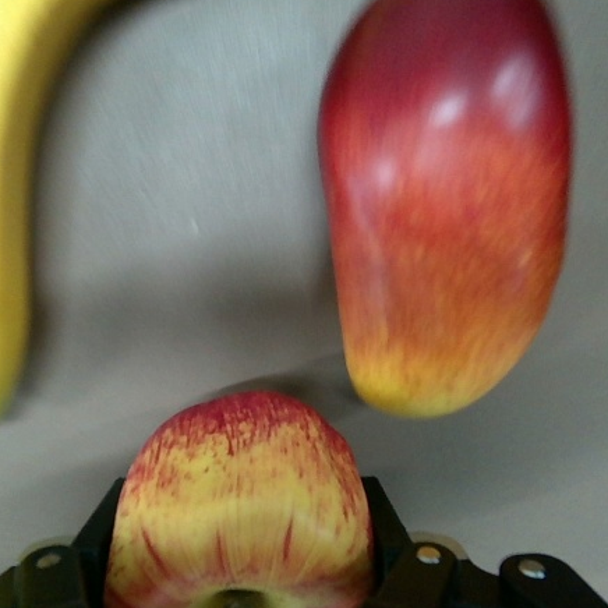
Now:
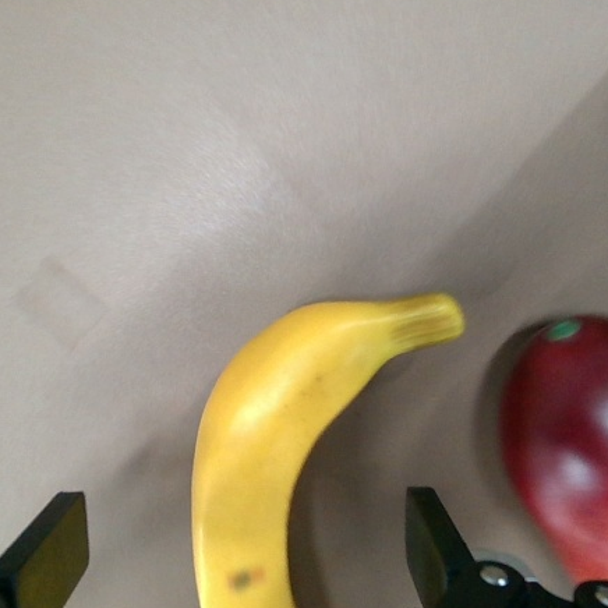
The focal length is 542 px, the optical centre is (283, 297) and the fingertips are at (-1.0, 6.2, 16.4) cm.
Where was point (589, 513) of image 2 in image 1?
[374, 120]
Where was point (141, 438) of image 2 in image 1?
out of view
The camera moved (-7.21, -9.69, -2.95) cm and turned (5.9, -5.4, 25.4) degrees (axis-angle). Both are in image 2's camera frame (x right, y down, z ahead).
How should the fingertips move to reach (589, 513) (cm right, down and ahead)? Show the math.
Match in image 1: (374, 120)
Lens distortion: small
Corrected for the turn = (374, 120) rotated by (-5.9, 5.4, -25.4) degrees = (350, 144)
Shift in y = 144 - 513 = -369 px
Pixels from centre = 144 - 297 = -153 px
Depth = (focal length * move down - pixels from centre * move ahead) / shift = (542 * (-9.69) - (-153) * (-2.95)) / (-369) = (-5251.98 - 451.35) / (-369) = -5703.33 / (-369) = 15.5 cm
Right of the camera = (x - centre x) * depth / focal length = (589 - 283) * 15.5 / 542 = 8.8 cm
Down from the camera = (y - centre y) * depth / focal length = (513 - 297) * 15.5 / 542 = 6.2 cm
From the fingertips = (right, down, depth) - fingertips = (8.8, 6.2, 15.5) - (-1.0, 6.2, 16.4) = (9.8, 0.0, -0.9) cm
Is that point where the fingertips would close? no
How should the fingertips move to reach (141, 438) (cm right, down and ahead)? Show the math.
Match in image 1: out of view, so can't triangulate
Depth by eye ~ 20.1 cm
Right of the camera = (x - centre x) * depth / focal length = (141 - 283) * 20.1 / 542 = -5.3 cm
Down from the camera = (y - centre y) * depth / focal length = (438 - 297) * 20.1 / 542 = 5.2 cm
From the fingertips = (right, down, depth) - fingertips = (-5.3, 5.2, 20.1) - (-1.0, 6.2, 16.4) = (-4.3, -1.0, 3.7) cm
Is that point where the fingertips would close? no
